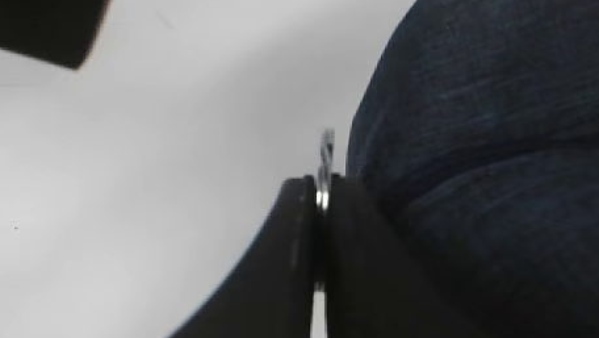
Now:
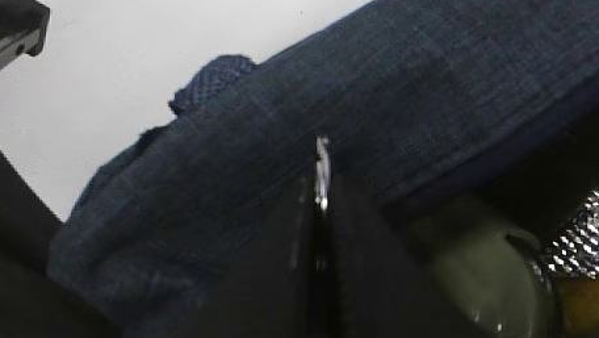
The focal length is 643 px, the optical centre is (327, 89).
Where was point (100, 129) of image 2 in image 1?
[287, 17]
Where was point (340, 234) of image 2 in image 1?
on the gripper
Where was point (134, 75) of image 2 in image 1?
out of view
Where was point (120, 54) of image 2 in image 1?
out of view
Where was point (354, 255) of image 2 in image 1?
on the gripper
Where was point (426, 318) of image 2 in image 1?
on the gripper
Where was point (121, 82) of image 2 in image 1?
out of view
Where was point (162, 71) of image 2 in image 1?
out of view
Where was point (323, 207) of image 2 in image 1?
on the gripper
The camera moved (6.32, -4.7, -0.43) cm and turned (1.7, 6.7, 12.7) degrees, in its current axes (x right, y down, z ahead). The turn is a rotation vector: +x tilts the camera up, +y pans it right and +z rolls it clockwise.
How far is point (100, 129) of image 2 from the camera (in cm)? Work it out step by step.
Same point in image 1: (287, 17)
Lens distortion: small
With the camera's turn undone = (287, 17) rotated by (-1.7, -6.7, -12.7) degrees = (198, 54)
Shift in x = 198 - 100 = 98 px
Pixels from centre = 198 - 327 = -129 px
Depth = (focal length * move right - pixels from centre * move ahead) / shift = (643 * 6.32 - (-129) * (-0.43)) / 98 = (4063.76 - 55.47) / 98 = 4008.29 / 98 = 40.9 cm
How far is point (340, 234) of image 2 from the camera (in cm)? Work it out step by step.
Same point in image 1: it moves with the camera, so can't triangulate
Estimated depth ≈ 9.5 cm
